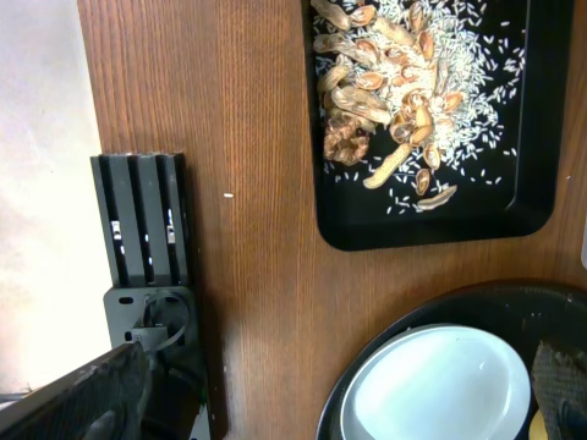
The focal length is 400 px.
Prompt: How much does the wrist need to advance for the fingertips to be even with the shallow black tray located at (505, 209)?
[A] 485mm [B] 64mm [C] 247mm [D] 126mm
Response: C

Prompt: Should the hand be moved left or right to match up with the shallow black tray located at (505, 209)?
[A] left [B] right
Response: B

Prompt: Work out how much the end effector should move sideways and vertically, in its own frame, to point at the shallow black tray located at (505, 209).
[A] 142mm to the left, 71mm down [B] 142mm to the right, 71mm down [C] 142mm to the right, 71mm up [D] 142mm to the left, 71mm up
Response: B

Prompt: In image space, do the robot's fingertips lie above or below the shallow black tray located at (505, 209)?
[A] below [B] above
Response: A

